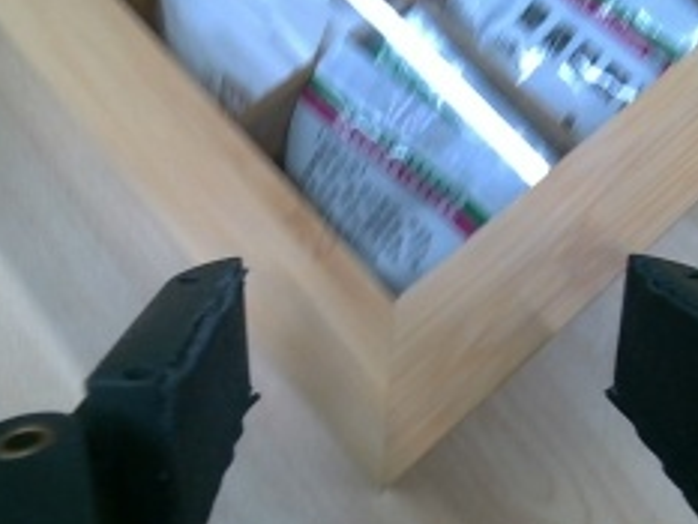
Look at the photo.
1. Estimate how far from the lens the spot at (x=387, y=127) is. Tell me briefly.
I'd say 14.8 cm.
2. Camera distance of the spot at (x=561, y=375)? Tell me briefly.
That's 19.7 cm.
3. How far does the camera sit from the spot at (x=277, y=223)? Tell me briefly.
12.4 cm.
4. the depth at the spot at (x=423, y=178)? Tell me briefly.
About 14.9 cm from the camera.
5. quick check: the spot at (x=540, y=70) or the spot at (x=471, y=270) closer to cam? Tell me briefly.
Going with the spot at (x=471, y=270).
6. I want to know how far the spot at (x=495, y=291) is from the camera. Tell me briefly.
Roughly 11.8 cm.
